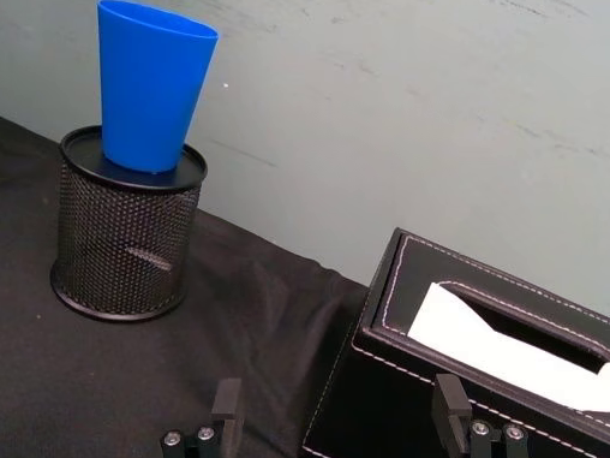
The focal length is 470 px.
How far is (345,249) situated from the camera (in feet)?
2.495

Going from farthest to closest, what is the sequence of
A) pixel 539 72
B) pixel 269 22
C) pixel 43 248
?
pixel 269 22 → pixel 539 72 → pixel 43 248

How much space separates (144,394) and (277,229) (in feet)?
1.772

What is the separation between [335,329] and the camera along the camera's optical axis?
343 millimetres

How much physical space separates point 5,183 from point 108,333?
0.193 metres

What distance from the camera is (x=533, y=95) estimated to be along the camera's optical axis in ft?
1.955

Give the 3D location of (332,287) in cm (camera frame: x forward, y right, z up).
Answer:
(39.5, 2.3, -4.9)

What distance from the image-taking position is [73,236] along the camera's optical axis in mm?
273

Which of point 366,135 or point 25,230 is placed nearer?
point 25,230

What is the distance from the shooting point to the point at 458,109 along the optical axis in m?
0.630

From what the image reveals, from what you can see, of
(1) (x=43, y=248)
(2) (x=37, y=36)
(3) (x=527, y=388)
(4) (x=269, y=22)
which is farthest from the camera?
(2) (x=37, y=36)

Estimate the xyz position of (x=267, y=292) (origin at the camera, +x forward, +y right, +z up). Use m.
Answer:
(0.361, -0.029, -0.049)

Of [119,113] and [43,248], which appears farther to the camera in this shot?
[43,248]

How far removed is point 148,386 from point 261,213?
536 mm

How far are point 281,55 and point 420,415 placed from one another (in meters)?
0.576

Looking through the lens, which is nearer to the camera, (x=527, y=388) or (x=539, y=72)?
(x=527, y=388)

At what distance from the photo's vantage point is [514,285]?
278 mm

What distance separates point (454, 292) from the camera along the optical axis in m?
0.251

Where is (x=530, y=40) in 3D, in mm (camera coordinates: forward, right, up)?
(575, 274, 229)

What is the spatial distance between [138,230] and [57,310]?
8.0 cm

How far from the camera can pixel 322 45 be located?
0.651 m

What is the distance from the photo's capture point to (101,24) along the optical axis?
9.30 inches

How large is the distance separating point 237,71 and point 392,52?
22.8 cm
